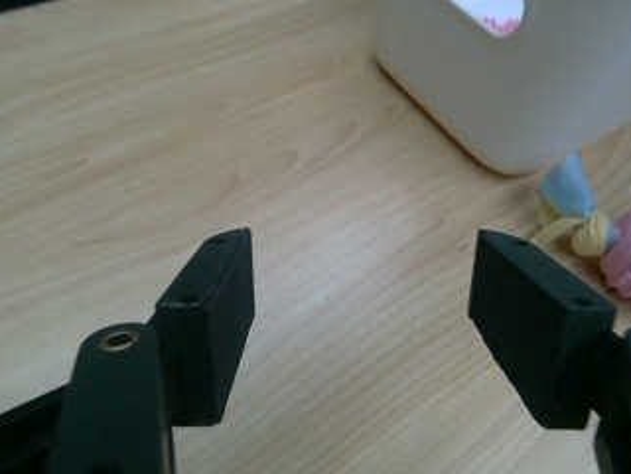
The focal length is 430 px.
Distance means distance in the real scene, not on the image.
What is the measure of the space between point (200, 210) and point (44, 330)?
0.328 ft

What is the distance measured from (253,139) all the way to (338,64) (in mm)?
103

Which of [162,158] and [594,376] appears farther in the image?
[162,158]

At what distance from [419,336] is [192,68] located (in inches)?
9.85

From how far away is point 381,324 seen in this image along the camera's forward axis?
226 millimetres

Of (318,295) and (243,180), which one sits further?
(243,180)

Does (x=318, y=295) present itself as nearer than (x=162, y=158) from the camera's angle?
Yes

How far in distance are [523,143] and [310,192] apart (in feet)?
0.424

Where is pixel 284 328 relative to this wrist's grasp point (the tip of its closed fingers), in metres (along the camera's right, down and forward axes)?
(-0.027, 0.040, 0.108)

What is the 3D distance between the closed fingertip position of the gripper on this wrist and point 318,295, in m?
0.122

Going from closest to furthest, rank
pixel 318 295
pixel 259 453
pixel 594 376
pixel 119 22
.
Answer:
pixel 594 376
pixel 259 453
pixel 318 295
pixel 119 22

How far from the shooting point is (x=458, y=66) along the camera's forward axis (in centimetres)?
25.2

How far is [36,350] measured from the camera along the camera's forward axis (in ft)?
0.679

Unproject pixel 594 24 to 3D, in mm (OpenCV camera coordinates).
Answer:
(123, -94, 186)

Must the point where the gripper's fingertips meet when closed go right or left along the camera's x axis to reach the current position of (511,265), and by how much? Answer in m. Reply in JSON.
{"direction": "right", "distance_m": 0.028}

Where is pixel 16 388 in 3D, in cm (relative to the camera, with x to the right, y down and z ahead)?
(-13.8, 7.0, 19.8)

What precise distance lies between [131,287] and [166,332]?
0.565ft

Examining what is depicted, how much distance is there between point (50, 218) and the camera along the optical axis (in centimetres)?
24.4

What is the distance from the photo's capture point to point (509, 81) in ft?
0.743

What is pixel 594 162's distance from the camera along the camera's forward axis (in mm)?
299

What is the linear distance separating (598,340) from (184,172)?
0.800 ft

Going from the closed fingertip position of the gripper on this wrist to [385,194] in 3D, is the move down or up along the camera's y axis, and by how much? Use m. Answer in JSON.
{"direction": "up", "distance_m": 0.034}

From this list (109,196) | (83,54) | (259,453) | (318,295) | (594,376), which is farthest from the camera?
(83,54)

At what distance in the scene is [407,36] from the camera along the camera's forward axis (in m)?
0.279

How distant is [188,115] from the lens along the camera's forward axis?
29.4cm

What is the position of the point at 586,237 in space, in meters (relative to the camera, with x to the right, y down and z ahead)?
(0.150, 0.001, 0.233)

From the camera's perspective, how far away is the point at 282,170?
27.5cm
